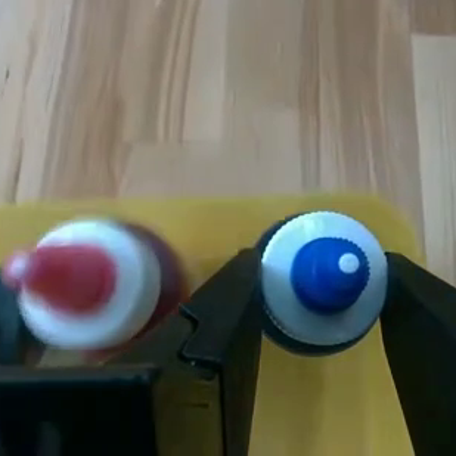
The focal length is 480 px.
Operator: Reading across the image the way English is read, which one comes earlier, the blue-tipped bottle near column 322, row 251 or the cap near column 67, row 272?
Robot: The cap.
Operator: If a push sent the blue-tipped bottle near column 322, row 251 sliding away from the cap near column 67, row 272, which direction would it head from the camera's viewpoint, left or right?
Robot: Right.
